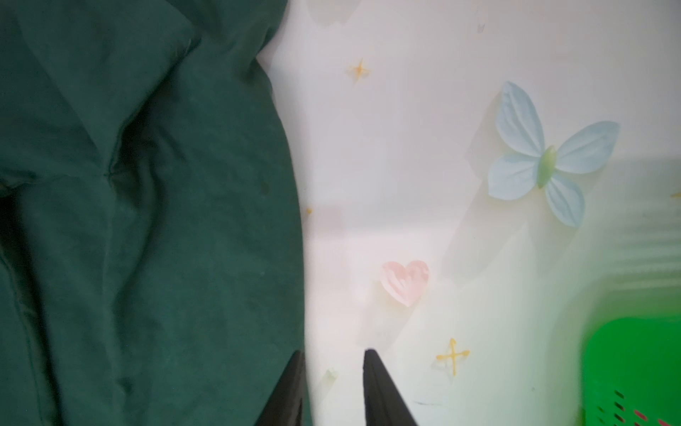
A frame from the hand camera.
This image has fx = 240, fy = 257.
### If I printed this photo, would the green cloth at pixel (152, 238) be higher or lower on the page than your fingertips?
Higher.

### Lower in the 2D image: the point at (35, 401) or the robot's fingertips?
The point at (35, 401).

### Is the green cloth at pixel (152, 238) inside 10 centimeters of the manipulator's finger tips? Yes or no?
No.

